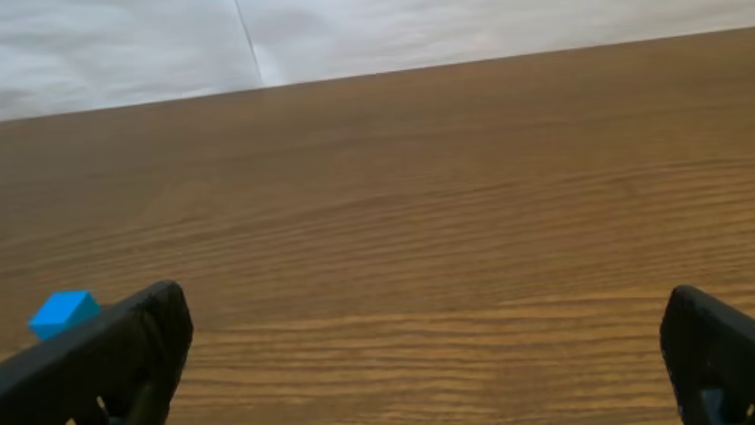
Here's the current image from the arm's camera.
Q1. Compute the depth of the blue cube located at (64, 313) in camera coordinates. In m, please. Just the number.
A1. 0.317

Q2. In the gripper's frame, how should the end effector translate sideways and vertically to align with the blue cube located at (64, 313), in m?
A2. left: 0.233, down: 0.165

